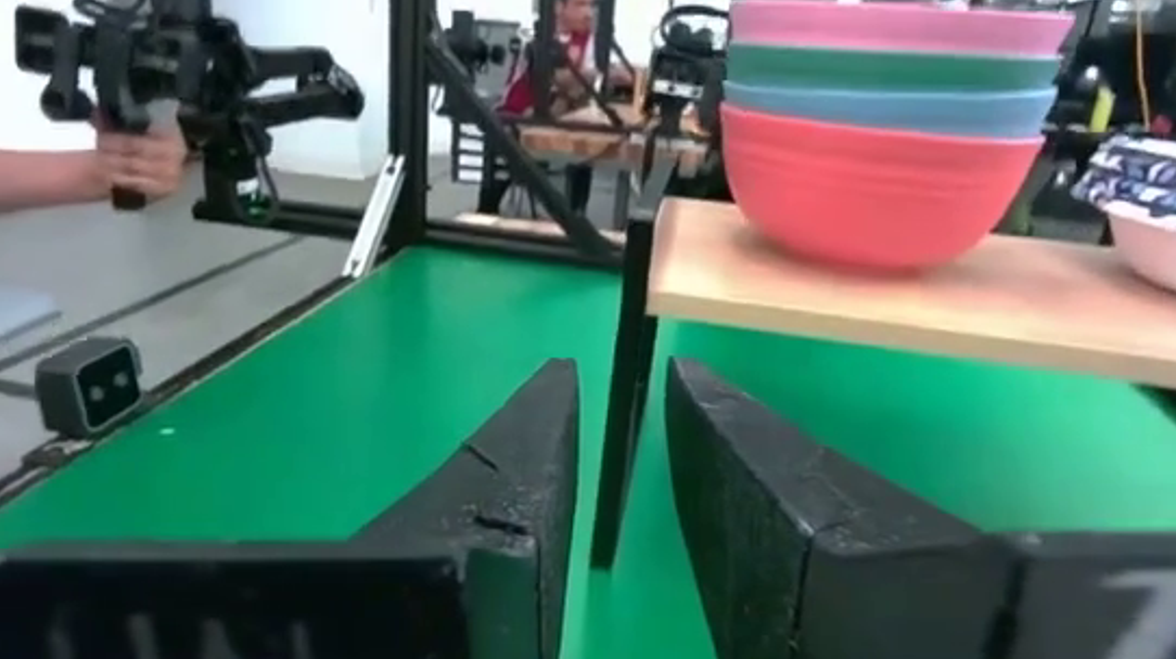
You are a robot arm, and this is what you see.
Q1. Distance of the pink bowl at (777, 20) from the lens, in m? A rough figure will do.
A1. 0.30 m

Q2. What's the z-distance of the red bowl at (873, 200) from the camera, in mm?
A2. 291 mm

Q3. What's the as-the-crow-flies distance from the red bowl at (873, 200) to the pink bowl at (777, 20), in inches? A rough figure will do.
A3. 3 in

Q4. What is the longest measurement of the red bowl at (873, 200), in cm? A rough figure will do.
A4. 12 cm

